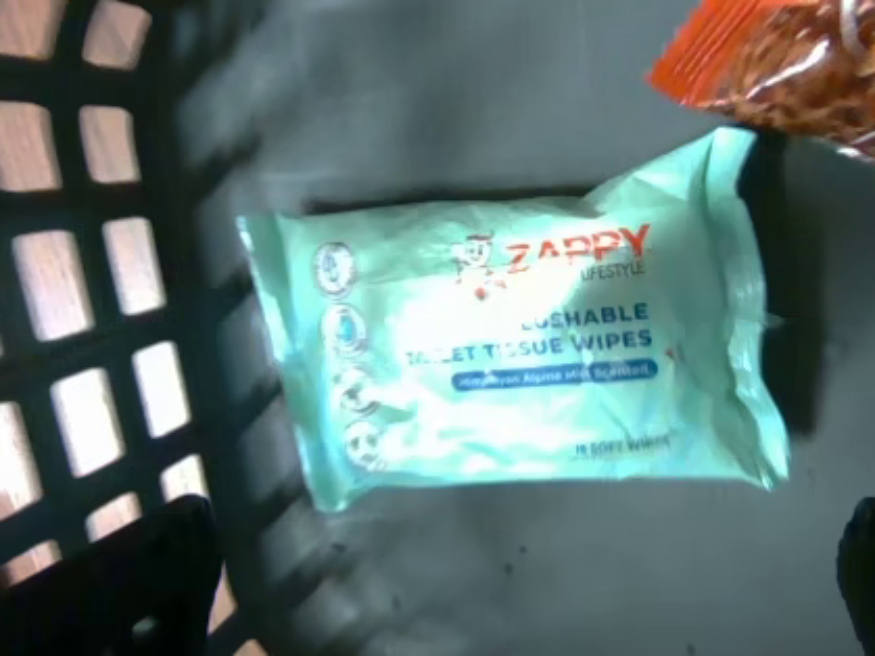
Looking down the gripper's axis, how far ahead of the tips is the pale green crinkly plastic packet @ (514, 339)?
6.7 centimeters more.
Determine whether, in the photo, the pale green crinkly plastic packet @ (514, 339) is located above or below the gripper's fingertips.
In the photo, the pale green crinkly plastic packet @ (514, 339) is above the gripper's fingertips.
